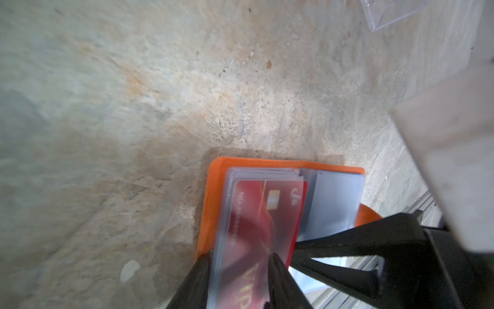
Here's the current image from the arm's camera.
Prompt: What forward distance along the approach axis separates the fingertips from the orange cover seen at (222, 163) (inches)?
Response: 0.6

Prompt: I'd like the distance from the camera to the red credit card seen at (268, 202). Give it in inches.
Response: 3.8

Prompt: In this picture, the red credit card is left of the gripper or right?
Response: right

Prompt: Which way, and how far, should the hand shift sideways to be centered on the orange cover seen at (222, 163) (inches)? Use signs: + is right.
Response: -0.3

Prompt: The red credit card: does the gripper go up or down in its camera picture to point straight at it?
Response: up

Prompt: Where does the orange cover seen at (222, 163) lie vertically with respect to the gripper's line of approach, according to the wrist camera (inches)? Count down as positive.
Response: -1.9

